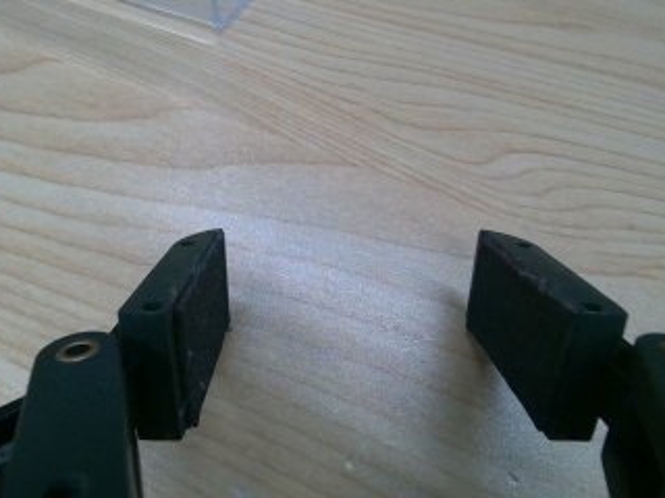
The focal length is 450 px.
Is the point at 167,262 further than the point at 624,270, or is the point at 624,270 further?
the point at 624,270

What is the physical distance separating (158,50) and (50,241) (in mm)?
77

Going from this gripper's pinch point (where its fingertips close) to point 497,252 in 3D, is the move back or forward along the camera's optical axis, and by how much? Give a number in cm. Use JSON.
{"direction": "back", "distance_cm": 2.7}

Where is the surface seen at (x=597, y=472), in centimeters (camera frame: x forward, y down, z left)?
(9.6, 4.7, -5.5)

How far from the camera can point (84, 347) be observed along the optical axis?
0.064 metres

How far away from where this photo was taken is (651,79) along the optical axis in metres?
0.154

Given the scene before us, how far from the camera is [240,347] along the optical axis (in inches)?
4.13

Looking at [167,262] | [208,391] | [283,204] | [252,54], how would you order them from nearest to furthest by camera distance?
1. [167,262]
2. [208,391]
3. [283,204]
4. [252,54]

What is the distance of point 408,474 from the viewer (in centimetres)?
9.4

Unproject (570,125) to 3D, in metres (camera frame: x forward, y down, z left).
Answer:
(0.143, -0.039, -0.074)

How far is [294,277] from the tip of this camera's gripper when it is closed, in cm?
1.4

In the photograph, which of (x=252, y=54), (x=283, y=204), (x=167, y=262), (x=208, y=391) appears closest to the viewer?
(x=167, y=262)

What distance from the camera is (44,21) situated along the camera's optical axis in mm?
158

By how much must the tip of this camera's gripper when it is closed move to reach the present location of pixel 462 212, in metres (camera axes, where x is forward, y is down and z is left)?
(0.013, -0.016, -0.032)

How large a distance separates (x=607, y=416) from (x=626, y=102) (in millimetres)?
121

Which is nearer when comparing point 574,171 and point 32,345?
point 32,345

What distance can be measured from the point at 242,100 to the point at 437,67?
6.7 cm

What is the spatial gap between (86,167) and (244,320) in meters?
0.068

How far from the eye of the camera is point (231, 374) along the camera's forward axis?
10.2 centimetres

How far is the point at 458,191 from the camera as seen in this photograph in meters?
0.129

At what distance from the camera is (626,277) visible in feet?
0.389

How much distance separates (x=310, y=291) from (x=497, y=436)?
0.053 meters

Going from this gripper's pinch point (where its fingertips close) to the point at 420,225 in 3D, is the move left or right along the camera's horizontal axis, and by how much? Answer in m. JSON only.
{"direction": "right", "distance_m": 0.020}

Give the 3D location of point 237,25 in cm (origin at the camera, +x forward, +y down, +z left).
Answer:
(16.1, -8.0, 3.4)

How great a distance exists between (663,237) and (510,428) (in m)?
0.071

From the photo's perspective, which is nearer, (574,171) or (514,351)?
(514,351)

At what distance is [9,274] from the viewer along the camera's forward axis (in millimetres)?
112
